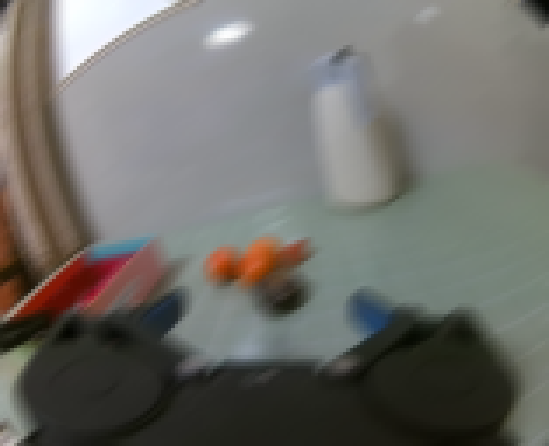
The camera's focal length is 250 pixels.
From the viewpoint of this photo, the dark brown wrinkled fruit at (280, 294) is 22.4 cm away.
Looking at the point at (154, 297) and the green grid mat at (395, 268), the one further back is the point at (154, 297).
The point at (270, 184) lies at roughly 55.1 cm from the camera.
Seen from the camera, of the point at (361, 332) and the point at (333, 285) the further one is the point at (333, 285).
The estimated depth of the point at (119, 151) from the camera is 57.2 cm.
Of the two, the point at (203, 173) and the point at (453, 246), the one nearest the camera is the point at (453, 246).
